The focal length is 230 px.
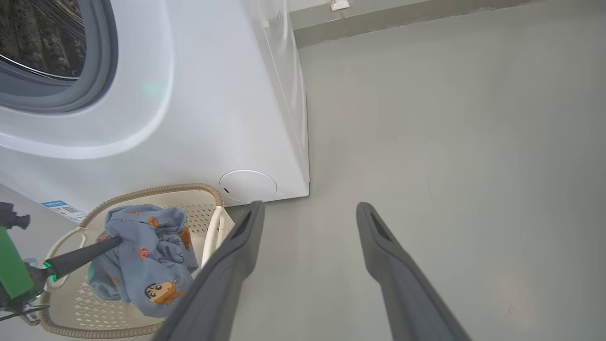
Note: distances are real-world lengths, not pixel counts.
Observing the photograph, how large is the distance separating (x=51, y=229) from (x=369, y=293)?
877 millimetres

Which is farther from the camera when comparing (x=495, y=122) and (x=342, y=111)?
(x=342, y=111)

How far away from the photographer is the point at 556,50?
652mm

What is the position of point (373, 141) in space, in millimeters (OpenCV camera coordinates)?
(174, -67, 574)

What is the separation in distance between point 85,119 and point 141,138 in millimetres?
80

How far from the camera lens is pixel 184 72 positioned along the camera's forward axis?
0.279 meters

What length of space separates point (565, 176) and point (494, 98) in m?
0.267

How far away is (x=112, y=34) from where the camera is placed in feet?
0.830

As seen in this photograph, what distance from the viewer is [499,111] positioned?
0.546 m

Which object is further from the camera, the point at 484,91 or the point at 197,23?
the point at 484,91

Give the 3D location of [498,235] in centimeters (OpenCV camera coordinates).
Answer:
(31.3, 10.6, 36.3)

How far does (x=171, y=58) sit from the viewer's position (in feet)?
0.904

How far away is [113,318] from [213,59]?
443 mm

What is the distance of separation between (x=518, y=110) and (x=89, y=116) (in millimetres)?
850

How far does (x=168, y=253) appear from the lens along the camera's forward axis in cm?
32.1

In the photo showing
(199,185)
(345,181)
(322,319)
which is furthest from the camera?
(345,181)

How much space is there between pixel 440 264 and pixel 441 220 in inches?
3.09

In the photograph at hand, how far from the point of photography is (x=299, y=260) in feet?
1.356

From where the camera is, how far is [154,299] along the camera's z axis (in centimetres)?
28.3

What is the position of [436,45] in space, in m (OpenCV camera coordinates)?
(0.429, -0.395, 0.732)

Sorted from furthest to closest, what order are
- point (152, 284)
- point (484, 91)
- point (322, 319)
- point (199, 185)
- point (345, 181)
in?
point (484, 91), point (345, 181), point (199, 185), point (322, 319), point (152, 284)

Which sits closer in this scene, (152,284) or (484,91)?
(152,284)

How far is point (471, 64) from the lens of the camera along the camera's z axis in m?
0.690
